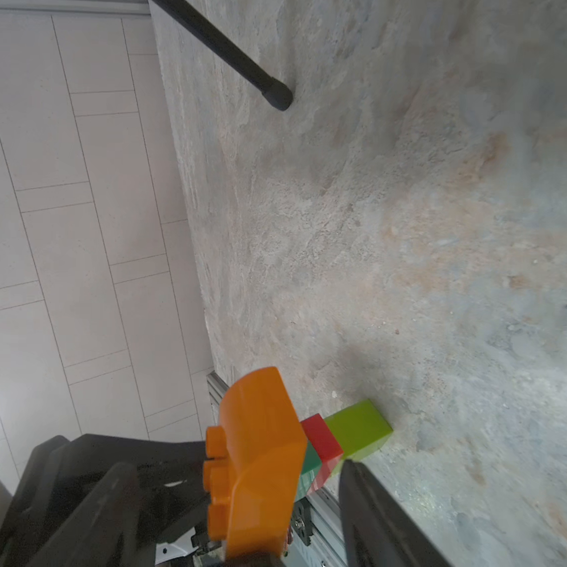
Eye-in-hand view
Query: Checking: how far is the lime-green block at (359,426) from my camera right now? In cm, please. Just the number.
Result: 28.4
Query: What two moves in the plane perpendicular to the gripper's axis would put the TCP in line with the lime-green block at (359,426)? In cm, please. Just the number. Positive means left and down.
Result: (-10.2, 13.9)
